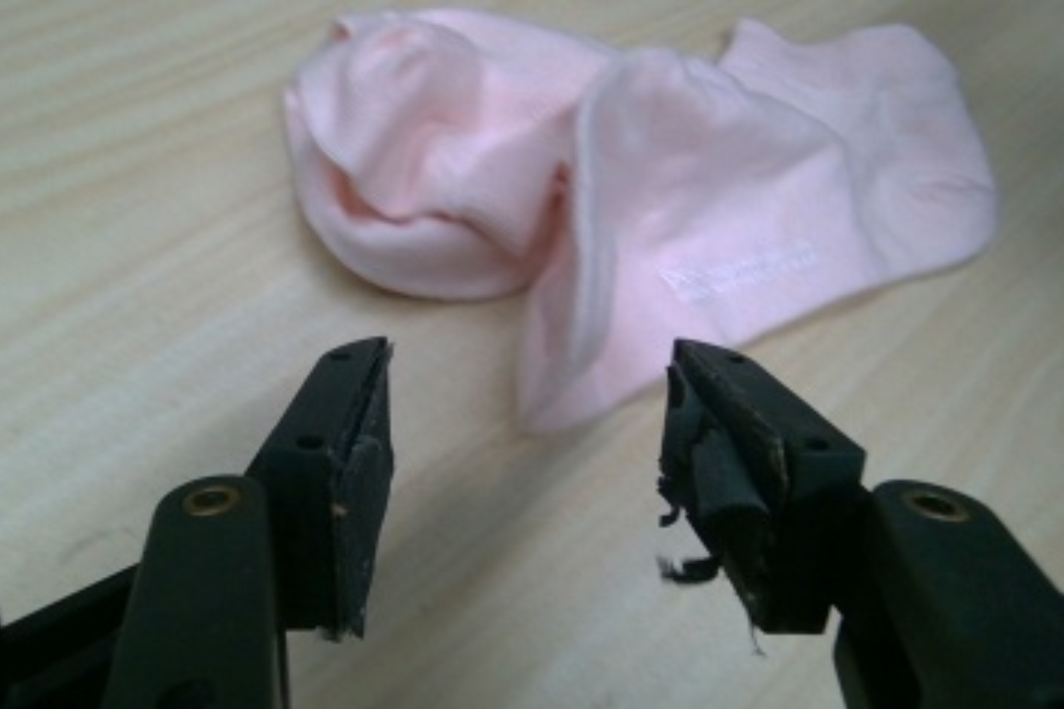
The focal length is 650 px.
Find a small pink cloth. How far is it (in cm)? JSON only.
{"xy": [698, 195], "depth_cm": 16.5}
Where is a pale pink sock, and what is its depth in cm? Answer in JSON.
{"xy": [433, 99], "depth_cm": 13.9}
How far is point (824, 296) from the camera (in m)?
0.17
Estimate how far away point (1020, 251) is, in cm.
19.3
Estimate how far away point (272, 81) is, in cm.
16.4
